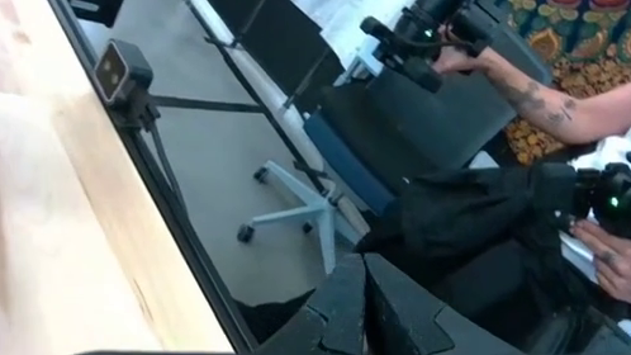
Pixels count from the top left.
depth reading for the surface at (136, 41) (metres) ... 2.04
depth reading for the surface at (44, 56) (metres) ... 0.40
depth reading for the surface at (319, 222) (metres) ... 1.65
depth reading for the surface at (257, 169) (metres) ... 1.90
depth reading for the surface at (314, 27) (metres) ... 2.26
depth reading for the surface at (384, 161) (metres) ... 1.27
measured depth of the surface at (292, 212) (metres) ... 1.56
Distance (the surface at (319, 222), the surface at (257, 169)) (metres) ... 0.44
